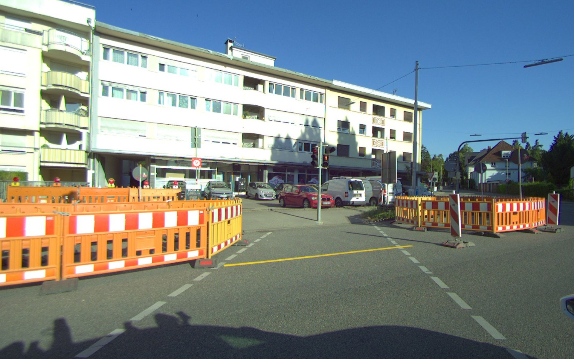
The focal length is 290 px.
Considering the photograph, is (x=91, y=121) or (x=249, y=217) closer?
(x=249, y=217)

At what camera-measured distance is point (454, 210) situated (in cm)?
746

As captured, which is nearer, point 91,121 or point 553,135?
point 91,121

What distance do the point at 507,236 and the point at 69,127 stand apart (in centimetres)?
2635

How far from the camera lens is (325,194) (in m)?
16.7

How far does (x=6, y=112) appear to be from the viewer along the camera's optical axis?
66.2 feet

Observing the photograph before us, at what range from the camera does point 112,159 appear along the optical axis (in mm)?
29606

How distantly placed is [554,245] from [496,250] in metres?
2.16

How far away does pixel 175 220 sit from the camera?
17.3ft

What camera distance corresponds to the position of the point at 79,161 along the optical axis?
22.5m

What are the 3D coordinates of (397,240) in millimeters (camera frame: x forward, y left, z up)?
(7897, -2914, -1502)

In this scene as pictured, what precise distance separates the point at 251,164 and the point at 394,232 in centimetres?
2326

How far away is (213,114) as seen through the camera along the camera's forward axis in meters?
27.6

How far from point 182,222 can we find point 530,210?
1174 cm

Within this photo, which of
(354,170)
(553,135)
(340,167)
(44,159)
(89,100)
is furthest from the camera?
(553,135)

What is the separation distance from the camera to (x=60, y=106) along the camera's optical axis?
20.7 metres

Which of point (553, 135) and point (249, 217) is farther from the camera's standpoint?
point (553, 135)

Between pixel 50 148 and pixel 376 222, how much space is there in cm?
2264

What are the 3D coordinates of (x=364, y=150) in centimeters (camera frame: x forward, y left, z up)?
(3740, -960, 375)

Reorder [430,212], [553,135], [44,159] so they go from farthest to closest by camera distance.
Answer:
[553,135] → [44,159] → [430,212]

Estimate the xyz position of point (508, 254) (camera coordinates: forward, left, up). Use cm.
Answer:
(628, -467, -150)

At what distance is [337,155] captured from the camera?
1385 inches

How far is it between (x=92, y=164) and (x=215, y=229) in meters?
21.7
